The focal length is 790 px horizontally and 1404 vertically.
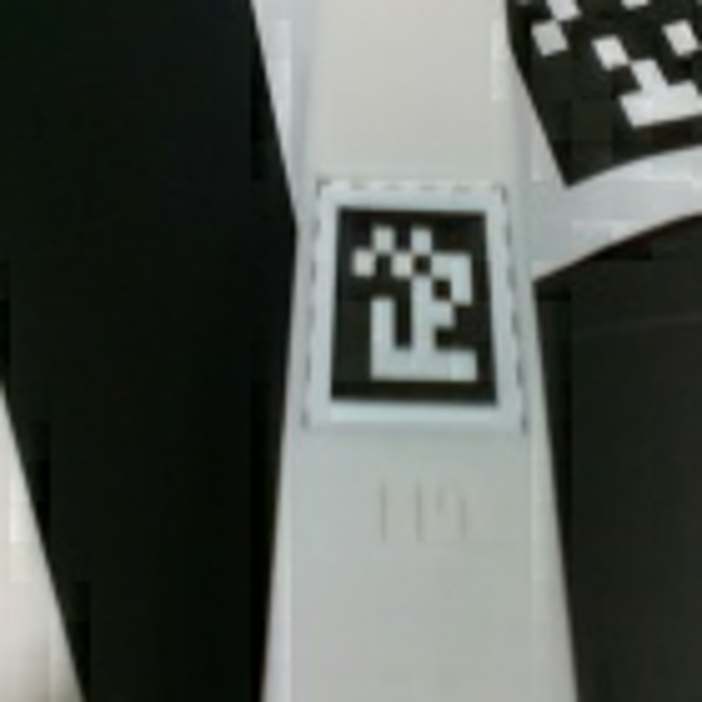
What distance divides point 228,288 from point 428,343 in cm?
6.1

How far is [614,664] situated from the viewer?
0.365 feet

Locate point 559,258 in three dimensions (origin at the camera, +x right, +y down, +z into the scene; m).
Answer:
(0.039, -0.010, 0.146)

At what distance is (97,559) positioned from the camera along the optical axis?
122 mm

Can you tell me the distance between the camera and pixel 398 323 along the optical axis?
9.5 centimetres

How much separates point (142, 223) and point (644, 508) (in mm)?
95

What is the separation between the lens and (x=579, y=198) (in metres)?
0.153

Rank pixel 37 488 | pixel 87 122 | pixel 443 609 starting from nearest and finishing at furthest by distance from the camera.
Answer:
1. pixel 443 609
2. pixel 37 488
3. pixel 87 122

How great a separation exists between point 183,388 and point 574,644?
0.068 metres

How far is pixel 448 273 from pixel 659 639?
1.82 inches

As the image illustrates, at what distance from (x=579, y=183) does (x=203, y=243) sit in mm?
73

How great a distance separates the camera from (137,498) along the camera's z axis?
0.126 metres

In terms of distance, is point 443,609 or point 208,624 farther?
point 208,624

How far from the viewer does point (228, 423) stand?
0.132m

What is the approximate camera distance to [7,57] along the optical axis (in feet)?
0.579

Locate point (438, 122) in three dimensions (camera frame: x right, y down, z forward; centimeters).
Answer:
(1.2, -1.8, 11.2)

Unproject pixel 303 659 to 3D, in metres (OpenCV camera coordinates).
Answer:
(-0.005, 0.017, 0.077)

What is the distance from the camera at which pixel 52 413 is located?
0.441 feet

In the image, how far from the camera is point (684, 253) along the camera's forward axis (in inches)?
5.74

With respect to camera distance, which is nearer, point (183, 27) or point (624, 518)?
point (624, 518)

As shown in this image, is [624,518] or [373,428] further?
[624,518]

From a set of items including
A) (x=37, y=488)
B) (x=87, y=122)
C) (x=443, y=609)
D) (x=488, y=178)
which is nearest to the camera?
(x=443, y=609)
